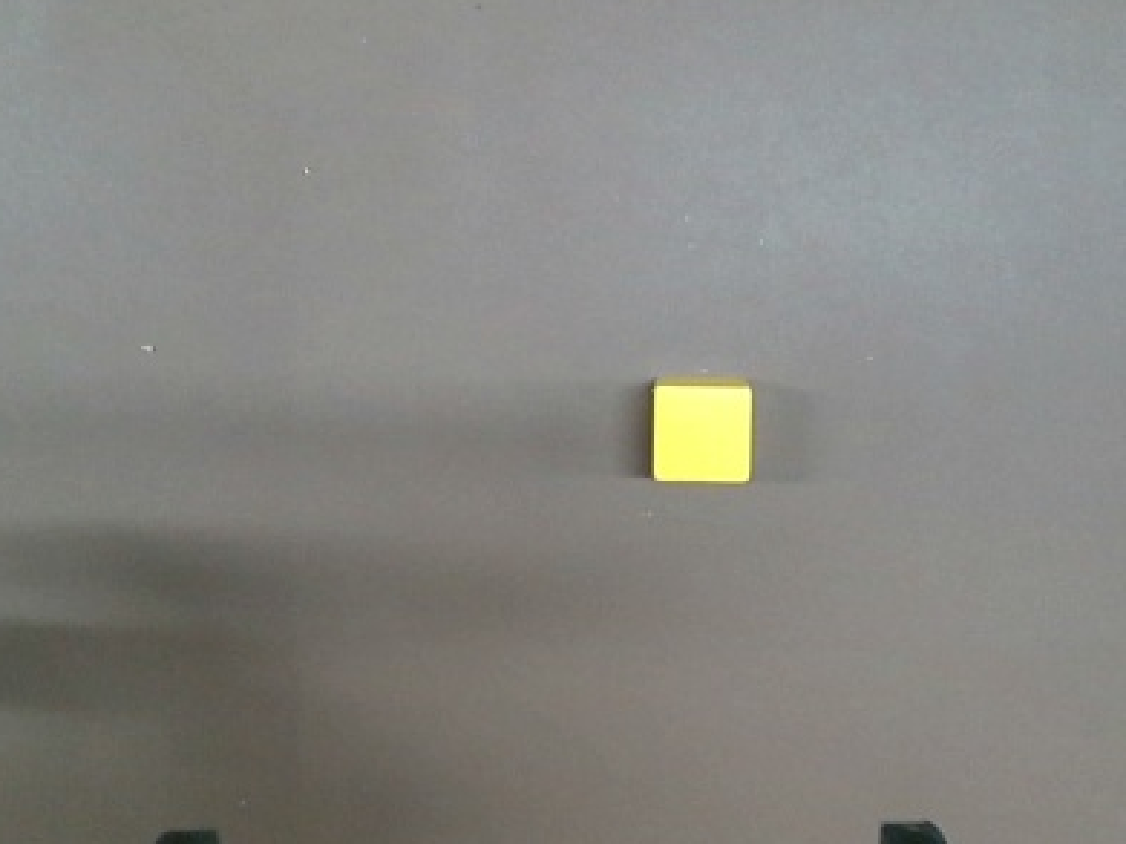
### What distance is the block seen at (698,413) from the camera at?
I'd say 22.7 in.

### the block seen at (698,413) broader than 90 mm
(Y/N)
N.

